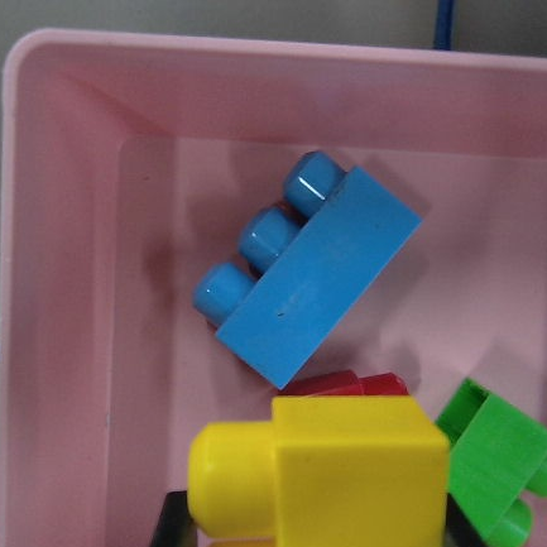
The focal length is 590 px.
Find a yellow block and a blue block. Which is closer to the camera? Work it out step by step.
Yellow block: at (344, 493), depth: about 12.3 cm
Blue block: at (320, 286), depth: about 25.0 cm
Comparison: 12.3 < 25.0
Closer: yellow block
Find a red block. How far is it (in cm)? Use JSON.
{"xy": [351, 384], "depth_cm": 25.9}
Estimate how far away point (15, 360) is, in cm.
18.7
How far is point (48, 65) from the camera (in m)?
0.185
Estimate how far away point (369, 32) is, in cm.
27.9
